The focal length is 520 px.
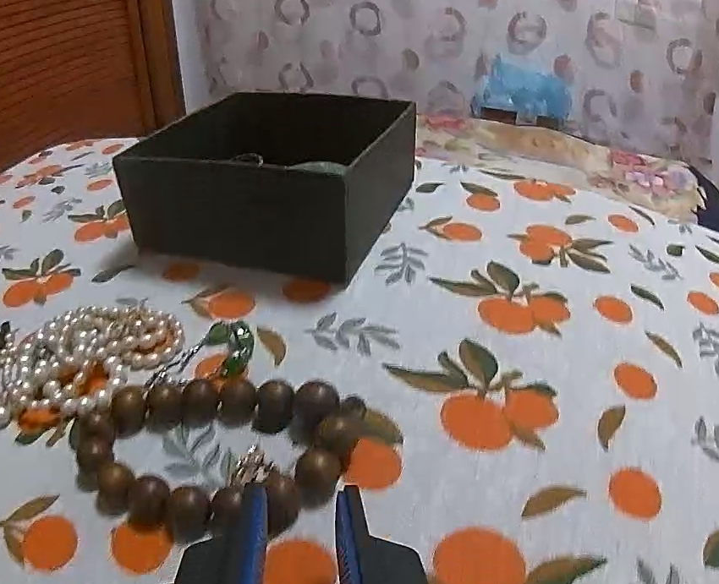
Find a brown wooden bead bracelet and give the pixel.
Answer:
[211, 447]

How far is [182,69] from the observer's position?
2169 mm

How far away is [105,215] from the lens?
31.8 cm

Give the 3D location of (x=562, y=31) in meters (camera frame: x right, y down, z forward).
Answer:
(0.804, -1.039, 1.754)

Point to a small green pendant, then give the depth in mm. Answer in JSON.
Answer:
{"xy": [234, 341], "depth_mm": 210}

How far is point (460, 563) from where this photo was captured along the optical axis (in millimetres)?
133

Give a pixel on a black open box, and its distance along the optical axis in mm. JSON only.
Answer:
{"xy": [271, 185], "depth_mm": 223}

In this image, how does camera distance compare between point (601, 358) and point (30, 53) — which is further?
point (30, 53)

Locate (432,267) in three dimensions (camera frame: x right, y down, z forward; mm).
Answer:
(36, -13, 257)

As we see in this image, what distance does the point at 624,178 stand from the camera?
3.843 ft

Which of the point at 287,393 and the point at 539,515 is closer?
the point at 539,515

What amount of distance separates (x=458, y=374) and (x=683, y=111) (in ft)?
6.869

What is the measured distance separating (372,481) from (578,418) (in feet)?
0.269

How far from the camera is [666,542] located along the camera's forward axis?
0.134 m

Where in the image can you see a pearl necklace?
(85, 354)

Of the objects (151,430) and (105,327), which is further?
(105,327)

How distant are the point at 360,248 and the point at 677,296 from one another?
0.174m

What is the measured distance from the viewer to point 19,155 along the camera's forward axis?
36.53 inches

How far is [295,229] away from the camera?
0.233m

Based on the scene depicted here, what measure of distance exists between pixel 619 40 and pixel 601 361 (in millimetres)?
2012

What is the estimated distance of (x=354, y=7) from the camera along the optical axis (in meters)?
1.917
